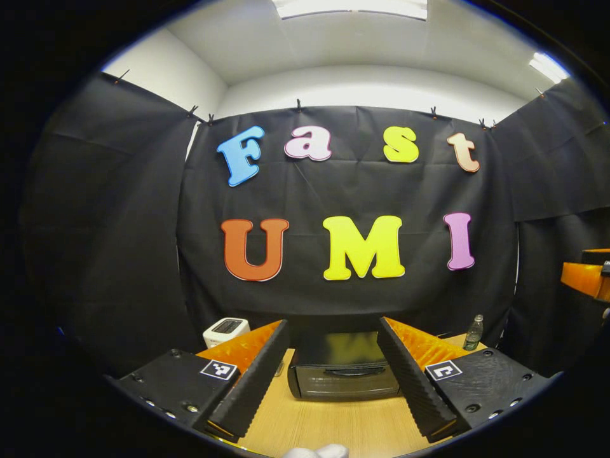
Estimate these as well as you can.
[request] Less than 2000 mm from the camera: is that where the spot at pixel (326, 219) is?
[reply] Yes.
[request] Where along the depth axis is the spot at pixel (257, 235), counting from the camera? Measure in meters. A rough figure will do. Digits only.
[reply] 0.79
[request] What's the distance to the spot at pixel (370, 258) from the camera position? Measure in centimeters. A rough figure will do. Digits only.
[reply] 71
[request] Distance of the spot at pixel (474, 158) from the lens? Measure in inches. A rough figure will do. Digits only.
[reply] 27
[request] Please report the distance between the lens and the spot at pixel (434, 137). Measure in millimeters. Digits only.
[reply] 761
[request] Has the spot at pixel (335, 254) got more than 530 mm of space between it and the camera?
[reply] Yes.
